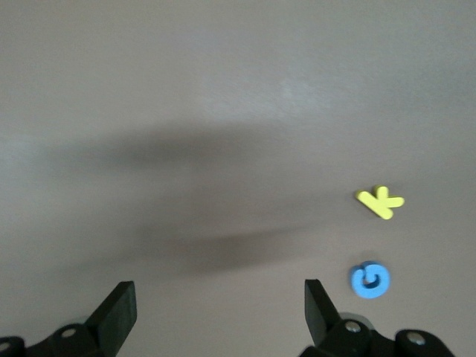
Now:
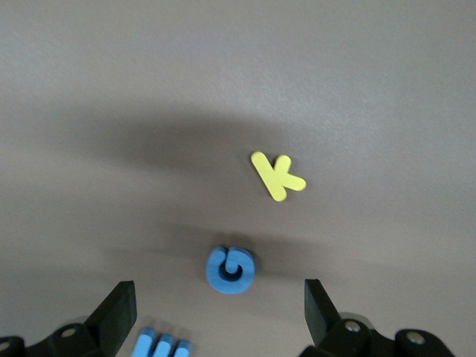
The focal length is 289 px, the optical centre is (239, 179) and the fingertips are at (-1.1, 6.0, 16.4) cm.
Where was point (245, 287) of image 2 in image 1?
[385, 288]
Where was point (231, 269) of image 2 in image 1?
[371, 279]
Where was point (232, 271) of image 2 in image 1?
[372, 280]
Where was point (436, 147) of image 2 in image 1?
out of view
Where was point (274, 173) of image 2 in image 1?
[378, 201]
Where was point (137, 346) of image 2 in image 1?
out of view
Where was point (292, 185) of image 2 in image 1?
[394, 204]
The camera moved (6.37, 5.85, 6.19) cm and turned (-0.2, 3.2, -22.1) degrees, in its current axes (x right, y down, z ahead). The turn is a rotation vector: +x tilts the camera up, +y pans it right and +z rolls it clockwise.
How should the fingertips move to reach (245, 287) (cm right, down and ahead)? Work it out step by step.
Same point in image 1: (385, 288)
Lens distortion: small
Without the rotation = (385, 288) rotated by (0.2, -3.2, 22.1) degrees = (316, 327)
Disparity in x = 316 - 245 = 71 px
Pixels from centre = 316 - 239 = 77 px
Depth = (focal length * move right - pixels from centre * move ahead) / disparity = (289 * 6.37 - 77 * 6.19) / 71 = (1840.93 - 476.63) / 71 = 1364.3 / 71 = 19.2 cm
Right of the camera = (x - centre x) * depth / focal length = (245 - 239) * 19.2 / 289 = 0.4 cm
Down from the camera = (y - centre y) * depth / focal length = (287 - 179) * 19.2 / 289 = 7.2 cm
Offset = (right, down, depth) - fingertips = (0.4, 7.2, 19.2) - (-1.1, 6.0, 16.4) = (1.5, 1.2, 2.8) cm
Between the fingers? no
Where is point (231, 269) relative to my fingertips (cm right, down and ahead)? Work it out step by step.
Same point in image 1: (371, 279)
Lens distortion: small
Without the rotation = (371, 279) rotated by (0.2, -3.2, 22.1) degrees = (307, 314)
Disparity in x = 307 - 231 = 76 px
Pixels from centre = 307 - 239 = 68 px
Depth = (focal length * move right - pixels from centre * move ahead) / disparity = (289 * 6.37 - 68 * 6.19) / 76 = (1840.93 - 420.92) / 76 = 1420.01 / 76 = 18.7 cm
Right of the camera = (x - centre x) * depth / focal length = (231 - 239) * 18.7 / 289 = -0.5 cm
Down from the camera = (y - centre y) * depth / focal length = (269 - 179) * 18.7 / 289 = 5.8 cm
Offset = (right, down, depth) - fingertips = (-0.5, 5.8, 18.7) - (-1.1, 6.0, 16.4) = (0.6, -0.2, 2.3) cm
Between the fingers? no
